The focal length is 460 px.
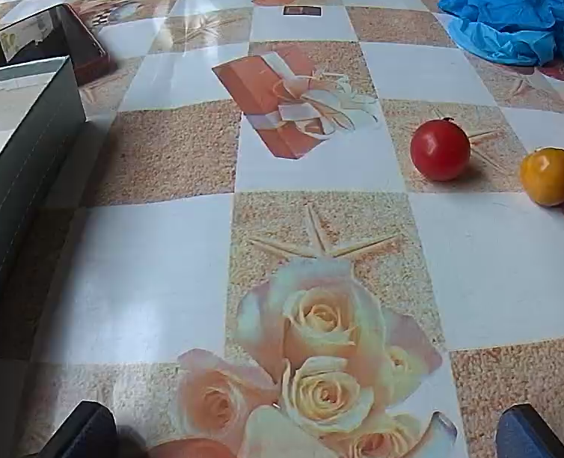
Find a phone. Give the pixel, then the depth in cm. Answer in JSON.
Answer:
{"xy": [51, 40], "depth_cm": 27.3}

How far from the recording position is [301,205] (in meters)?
0.162

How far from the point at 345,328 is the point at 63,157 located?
0.142 metres

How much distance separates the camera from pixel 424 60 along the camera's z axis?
9.53 inches

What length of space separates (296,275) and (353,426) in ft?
0.166

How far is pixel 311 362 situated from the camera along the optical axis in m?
0.121

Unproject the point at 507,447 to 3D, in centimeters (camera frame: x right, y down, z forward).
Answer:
(5.5, 5.3, 9.4)

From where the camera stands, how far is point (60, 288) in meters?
0.141

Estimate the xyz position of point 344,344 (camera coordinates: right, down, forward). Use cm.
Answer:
(1.7, 3.2, 12.5)

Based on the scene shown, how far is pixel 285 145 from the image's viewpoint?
185 millimetres

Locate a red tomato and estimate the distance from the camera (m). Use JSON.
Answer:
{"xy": [440, 149], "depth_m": 0.159}

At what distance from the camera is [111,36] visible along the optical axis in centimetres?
28.5

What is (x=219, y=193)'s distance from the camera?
0.167 metres

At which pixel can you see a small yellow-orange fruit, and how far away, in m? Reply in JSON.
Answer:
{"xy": [547, 175], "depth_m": 0.149}

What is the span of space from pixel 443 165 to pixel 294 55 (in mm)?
123

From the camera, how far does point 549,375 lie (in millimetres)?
113

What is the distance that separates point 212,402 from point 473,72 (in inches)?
8.68

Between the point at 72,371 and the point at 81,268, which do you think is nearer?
the point at 72,371

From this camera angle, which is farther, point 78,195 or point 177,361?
point 78,195

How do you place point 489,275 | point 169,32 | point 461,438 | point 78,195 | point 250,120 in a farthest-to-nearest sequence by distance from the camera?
point 169,32
point 250,120
point 78,195
point 489,275
point 461,438

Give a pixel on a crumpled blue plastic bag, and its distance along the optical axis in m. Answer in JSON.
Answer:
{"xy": [507, 14], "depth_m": 0.244}
